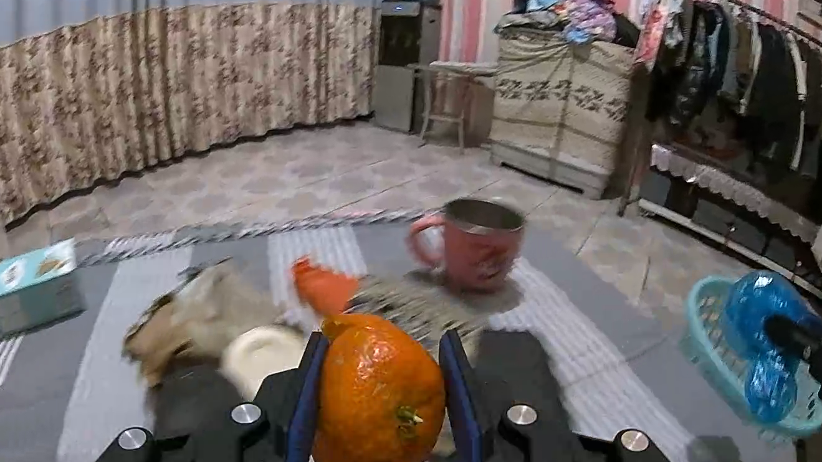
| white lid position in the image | (268, 353) |
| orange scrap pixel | (324, 285) |
